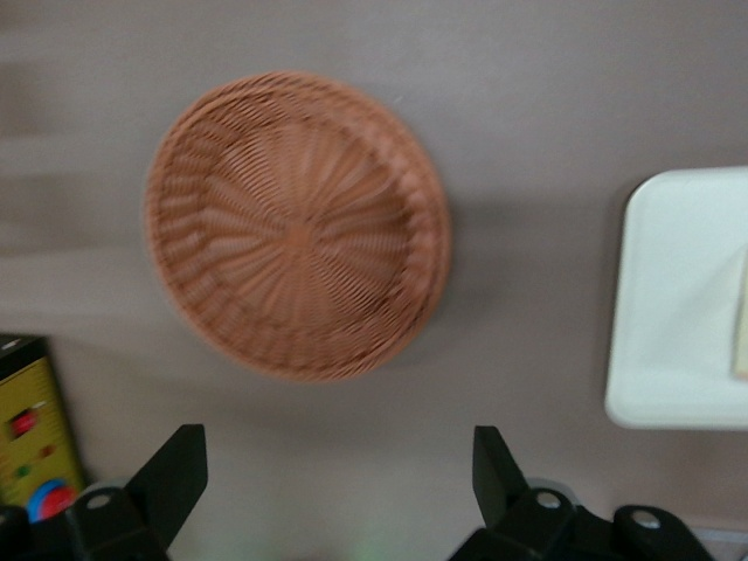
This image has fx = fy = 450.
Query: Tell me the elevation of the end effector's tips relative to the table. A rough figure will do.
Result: roughly 32cm
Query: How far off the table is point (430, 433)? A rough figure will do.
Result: roughly 0cm
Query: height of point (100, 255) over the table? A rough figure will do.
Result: roughly 0cm
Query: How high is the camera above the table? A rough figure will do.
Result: roughly 45cm
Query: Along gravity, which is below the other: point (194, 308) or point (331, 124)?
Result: point (331, 124)
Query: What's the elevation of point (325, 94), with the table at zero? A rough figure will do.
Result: roughly 6cm
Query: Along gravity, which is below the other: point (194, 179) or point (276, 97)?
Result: point (194, 179)
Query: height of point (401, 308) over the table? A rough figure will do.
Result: roughly 3cm
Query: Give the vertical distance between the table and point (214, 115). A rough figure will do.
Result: roughly 5cm
